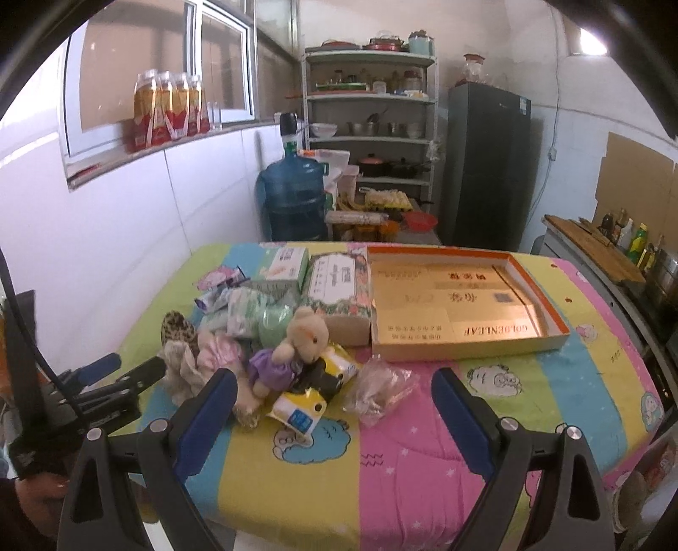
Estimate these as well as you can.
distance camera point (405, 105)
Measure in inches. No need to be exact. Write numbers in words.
Sixty-nine inches
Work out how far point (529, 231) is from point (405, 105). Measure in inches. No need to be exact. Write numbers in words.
Sixty inches
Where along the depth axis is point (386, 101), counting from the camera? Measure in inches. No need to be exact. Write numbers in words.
Sixty-seven inches
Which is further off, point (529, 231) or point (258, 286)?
Point (529, 231)
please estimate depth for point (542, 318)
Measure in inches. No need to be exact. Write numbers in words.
Thirteen inches
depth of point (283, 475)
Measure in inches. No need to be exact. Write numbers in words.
Eight inches
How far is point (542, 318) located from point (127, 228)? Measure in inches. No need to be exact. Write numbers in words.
Twenty-nine inches
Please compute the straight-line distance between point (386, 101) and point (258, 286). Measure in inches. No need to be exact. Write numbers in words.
Eighty-six inches
